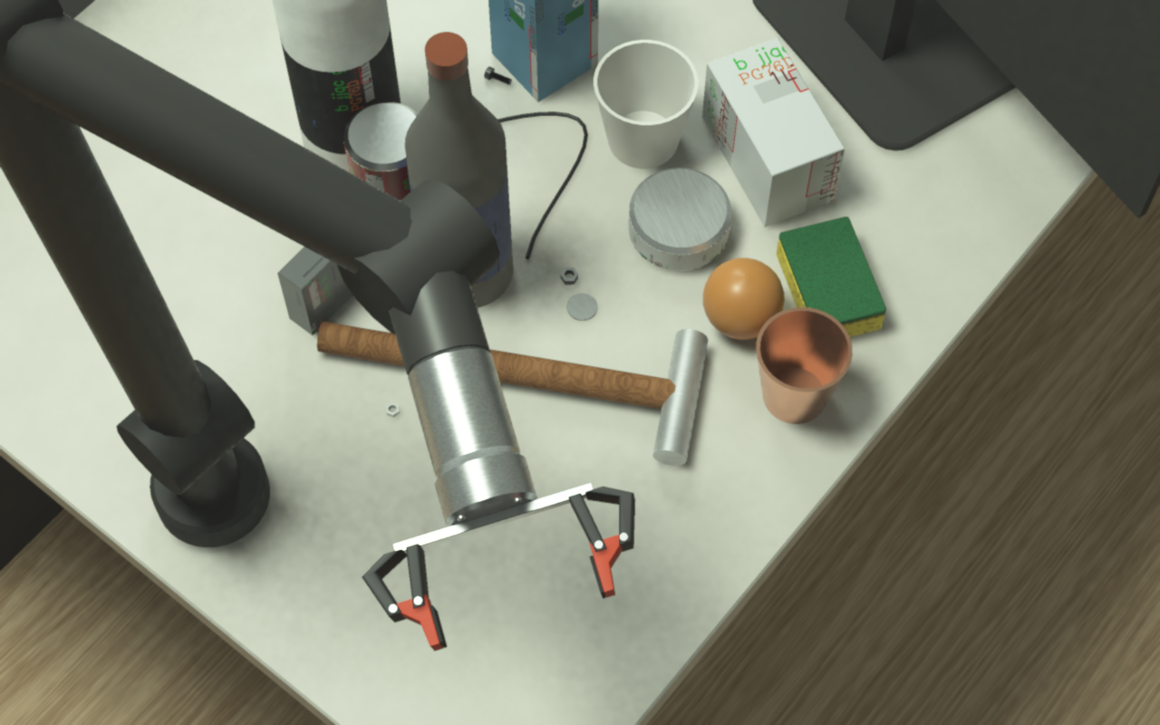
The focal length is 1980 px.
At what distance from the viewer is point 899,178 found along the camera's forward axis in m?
1.691

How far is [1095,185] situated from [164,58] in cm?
126.4

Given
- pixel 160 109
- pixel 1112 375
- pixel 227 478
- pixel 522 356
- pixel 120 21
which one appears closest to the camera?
pixel 160 109

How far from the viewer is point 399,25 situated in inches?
69.64

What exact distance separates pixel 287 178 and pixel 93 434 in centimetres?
51.1

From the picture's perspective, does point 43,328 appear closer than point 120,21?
Yes

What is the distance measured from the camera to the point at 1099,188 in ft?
8.189

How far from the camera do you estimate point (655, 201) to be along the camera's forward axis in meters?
1.639

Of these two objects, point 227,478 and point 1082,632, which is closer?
point 227,478

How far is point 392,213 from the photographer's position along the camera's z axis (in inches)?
46.39

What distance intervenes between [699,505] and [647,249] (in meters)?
0.225

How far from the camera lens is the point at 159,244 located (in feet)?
5.450

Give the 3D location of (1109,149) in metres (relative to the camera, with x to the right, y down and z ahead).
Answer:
(0.414, -0.166, 1.544)

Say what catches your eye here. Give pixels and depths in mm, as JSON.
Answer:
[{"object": "cup", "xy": [801, 362], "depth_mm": 1594}]

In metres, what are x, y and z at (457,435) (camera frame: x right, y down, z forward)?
(-0.071, 0.042, 1.147)

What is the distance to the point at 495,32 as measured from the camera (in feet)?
5.632

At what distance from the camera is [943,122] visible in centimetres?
170.7

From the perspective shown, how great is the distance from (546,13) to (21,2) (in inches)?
24.83
